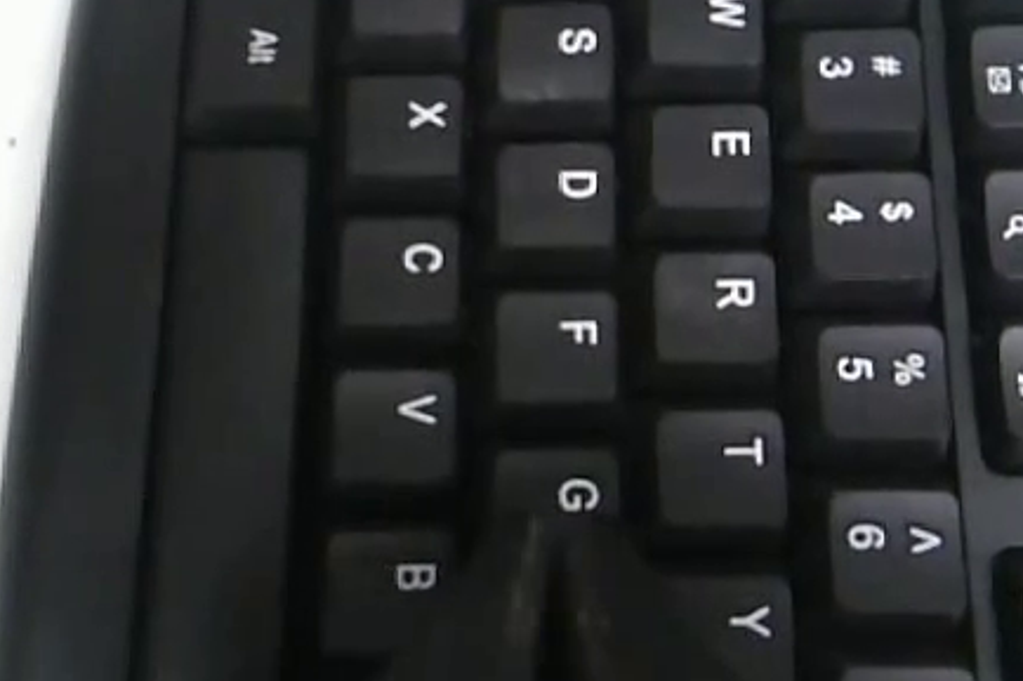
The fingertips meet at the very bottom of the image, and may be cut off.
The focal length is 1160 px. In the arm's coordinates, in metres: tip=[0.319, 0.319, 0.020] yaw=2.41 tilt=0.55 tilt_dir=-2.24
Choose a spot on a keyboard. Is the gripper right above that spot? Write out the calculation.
Keyboard: at (677, 180)
Where the gripper would land: (553, 652)
Gap right in the picture: about 0.014 m
Gap up in the picture: about 0.056 m
Picture right, in the arm's axes = (cos(yaw), sin(yaw)) = (cos(2.41), sin(2.41)) = (-0.744, 0.668)
Picture up, in the arm's axes = (-sin(yaw), cos(yaw)) = (-0.668, -0.744)
Move = gap right * picture right + gap up * picture up = 0.014 * (-0.744, 0.668) + 0.056 * (-0.668, -0.744) = (-0.048, -0.032) m
Goal = tip + move = (0.319, 0.319) + (-0.048, -0.032) = (0.271, 0.287) m
Length of the move = sqrt((-0.048)^2 + (-0.032)^2) = 0.058 m
Lined up (within 0.02 m)? 0.058 >= 0.02, so no
